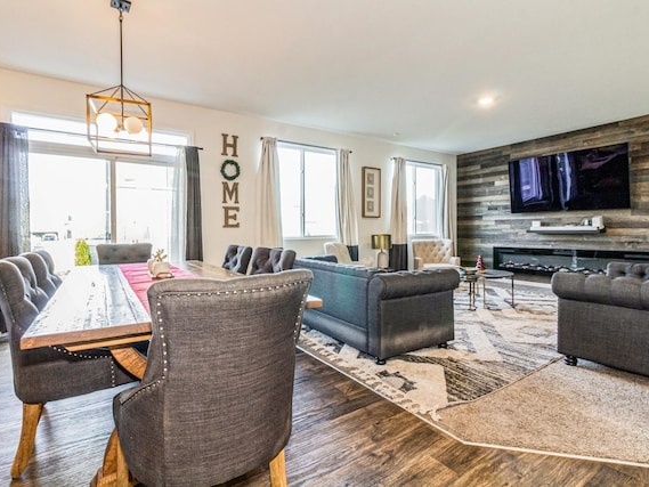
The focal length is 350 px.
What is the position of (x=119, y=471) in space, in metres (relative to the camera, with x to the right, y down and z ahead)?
(-0.79, 0.88, 1.35)

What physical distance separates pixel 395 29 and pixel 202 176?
10.4 feet

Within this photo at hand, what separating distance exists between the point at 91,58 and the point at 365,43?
2.75m

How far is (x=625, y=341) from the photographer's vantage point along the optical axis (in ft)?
8.38

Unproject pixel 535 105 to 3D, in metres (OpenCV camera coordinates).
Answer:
(3.02, -1.98, 5.09)

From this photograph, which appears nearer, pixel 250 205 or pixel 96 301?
pixel 96 301

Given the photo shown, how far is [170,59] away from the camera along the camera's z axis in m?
3.60

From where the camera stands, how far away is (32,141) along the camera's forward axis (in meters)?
3.99

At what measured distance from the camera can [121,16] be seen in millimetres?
2818

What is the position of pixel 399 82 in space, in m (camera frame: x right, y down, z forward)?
(0.90, -1.94, 4.25)

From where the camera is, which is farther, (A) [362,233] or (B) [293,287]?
(A) [362,233]

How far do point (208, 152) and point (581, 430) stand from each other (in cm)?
495

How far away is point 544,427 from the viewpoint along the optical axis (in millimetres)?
1995

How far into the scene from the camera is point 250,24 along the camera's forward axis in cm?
302

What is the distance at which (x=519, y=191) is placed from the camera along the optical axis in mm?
7110

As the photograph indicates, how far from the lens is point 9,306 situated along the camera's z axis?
158 cm

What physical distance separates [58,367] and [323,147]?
17.5ft

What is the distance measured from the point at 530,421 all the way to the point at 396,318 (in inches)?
43.6

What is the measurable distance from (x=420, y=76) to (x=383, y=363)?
3.21m

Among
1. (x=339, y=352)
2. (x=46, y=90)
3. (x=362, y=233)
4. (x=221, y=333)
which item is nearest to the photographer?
(x=221, y=333)

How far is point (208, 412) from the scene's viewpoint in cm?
103

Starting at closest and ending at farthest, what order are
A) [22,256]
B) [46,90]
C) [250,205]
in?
[22,256]
[46,90]
[250,205]

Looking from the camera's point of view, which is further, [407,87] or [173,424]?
[407,87]
